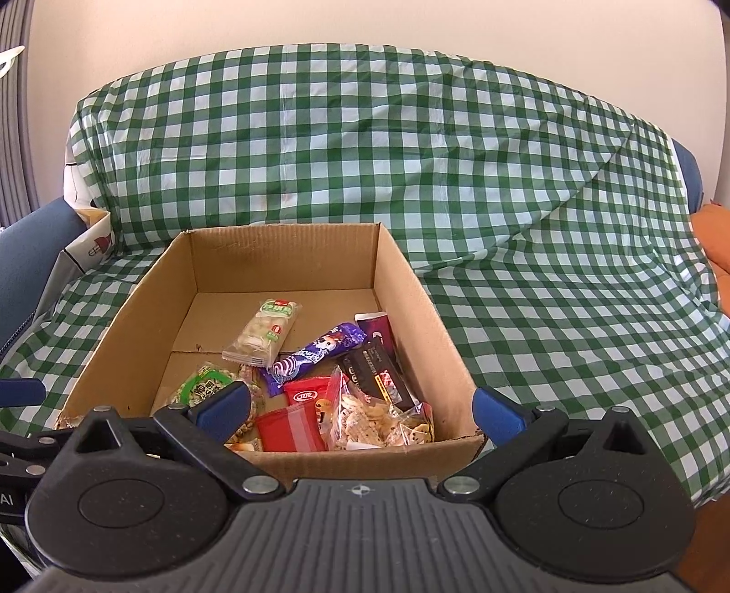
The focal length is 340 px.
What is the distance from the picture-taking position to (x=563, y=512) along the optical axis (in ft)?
0.142

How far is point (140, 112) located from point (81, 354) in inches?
20.17

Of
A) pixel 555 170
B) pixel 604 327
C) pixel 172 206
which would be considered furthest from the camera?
pixel 555 170

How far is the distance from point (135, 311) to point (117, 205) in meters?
0.458

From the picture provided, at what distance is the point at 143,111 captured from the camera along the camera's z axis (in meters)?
0.529

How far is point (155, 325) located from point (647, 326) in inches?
31.47

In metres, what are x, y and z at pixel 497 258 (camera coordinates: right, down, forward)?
(0.271, -0.097, 0.640)

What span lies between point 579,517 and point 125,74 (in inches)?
43.14

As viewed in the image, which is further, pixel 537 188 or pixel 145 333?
pixel 537 188

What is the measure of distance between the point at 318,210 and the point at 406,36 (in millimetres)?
514

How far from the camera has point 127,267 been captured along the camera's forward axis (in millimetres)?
579

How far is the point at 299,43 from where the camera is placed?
62.8 cm

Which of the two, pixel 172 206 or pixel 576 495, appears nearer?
pixel 576 495

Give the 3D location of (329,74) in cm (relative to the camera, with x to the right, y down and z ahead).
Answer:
(-6.5, -46.8, 57.0)

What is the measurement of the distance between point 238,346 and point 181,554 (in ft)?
1.000

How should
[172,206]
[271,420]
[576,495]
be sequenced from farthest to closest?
[172,206] > [271,420] > [576,495]

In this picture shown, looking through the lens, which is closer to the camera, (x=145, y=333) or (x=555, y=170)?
(x=145, y=333)

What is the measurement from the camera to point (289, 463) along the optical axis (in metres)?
0.162

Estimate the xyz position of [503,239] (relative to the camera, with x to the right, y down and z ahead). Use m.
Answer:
(0.288, -0.136, 0.641)

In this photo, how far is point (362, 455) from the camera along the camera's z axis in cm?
16.9

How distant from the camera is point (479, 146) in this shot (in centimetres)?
63.5

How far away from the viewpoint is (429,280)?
58.6 centimetres

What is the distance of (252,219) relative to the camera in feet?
2.046
